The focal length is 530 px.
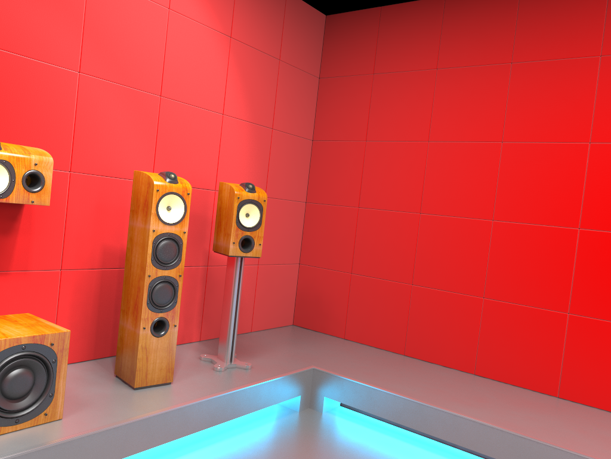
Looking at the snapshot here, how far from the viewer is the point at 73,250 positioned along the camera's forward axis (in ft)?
8.96

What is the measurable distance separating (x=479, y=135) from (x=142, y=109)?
2107 millimetres

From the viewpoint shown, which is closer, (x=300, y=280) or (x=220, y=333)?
(x=220, y=333)

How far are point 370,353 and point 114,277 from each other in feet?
5.86

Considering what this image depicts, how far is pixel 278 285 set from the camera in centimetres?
410

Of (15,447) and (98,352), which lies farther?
(98,352)

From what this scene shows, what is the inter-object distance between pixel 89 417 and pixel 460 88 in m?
2.92

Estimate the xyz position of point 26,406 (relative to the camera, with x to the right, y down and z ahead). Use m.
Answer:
(-1.05, 0.67, 2.00)

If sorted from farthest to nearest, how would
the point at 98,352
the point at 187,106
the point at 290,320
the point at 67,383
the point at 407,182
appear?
1. the point at 290,320
2. the point at 407,182
3. the point at 187,106
4. the point at 98,352
5. the point at 67,383

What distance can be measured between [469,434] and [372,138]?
2.16m

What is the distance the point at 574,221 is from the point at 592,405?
1051 millimetres

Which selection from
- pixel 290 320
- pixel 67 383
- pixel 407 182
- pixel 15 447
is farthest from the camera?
pixel 290 320

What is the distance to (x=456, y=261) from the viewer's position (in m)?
3.51

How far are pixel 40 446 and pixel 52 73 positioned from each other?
1.68 m

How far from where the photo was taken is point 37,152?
2342 millimetres

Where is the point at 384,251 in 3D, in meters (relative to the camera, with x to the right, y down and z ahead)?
(0.57, 0.16, 3.83)

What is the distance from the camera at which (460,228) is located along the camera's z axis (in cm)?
350

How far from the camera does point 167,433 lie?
7.66 ft

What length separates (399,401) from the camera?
9.36ft

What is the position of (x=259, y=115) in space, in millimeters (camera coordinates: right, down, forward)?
(-326, -805, 3730)

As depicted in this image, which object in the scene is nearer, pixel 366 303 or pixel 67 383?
pixel 67 383

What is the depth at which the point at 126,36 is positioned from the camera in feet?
9.32

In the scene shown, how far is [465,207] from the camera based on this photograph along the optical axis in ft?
11.4
